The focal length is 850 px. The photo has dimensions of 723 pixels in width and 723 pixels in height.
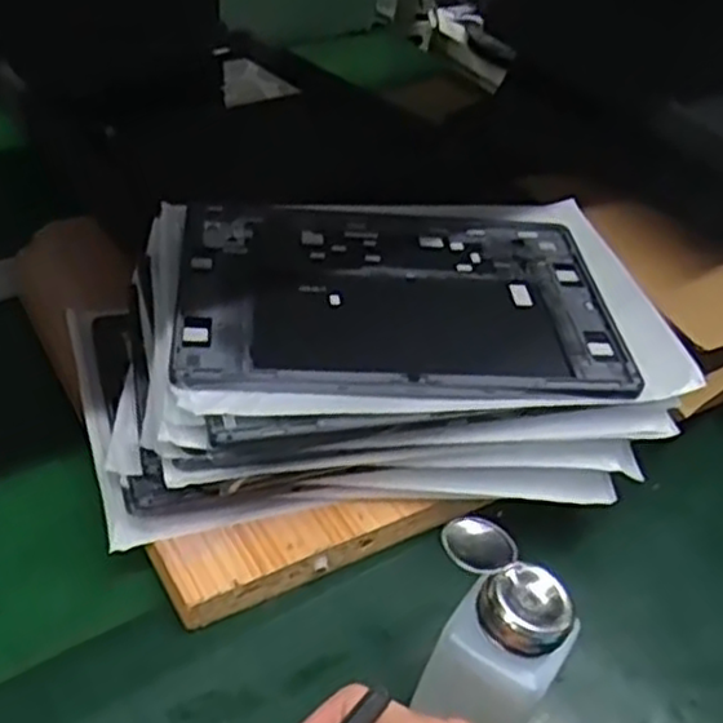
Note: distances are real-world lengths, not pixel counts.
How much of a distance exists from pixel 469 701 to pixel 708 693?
16.0 cm

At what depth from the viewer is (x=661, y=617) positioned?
495 mm

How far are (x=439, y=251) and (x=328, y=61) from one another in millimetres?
814

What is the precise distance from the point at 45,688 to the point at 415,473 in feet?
0.717

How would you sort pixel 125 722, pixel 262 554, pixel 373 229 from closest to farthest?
pixel 125 722 < pixel 262 554 < pixel 373 229

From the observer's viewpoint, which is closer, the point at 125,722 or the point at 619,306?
the point at 125,722

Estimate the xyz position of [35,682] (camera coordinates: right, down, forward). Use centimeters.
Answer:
(-16.2, 16.0, 41.8)

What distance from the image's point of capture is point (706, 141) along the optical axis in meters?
0.559

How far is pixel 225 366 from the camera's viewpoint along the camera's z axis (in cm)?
44.3

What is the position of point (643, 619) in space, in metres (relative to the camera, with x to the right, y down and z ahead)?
(0.164, 0.149, 0.490)

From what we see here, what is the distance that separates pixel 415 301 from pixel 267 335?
95mm

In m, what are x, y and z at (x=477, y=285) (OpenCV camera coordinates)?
(0.072, -0.047, 0.530)

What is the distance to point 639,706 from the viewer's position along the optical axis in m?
0.449

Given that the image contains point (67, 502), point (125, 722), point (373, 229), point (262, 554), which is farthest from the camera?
point (373, 229)

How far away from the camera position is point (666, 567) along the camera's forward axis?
52.6 centimetres

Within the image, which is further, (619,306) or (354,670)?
(619,306)

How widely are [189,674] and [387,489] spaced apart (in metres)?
0.144

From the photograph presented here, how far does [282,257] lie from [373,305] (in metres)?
0.070

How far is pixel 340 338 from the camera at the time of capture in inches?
18.68

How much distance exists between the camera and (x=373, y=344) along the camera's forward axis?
47.4 cm

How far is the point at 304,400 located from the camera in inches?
16.96

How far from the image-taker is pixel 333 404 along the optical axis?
0.434m

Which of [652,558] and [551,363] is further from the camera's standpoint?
[652,558]
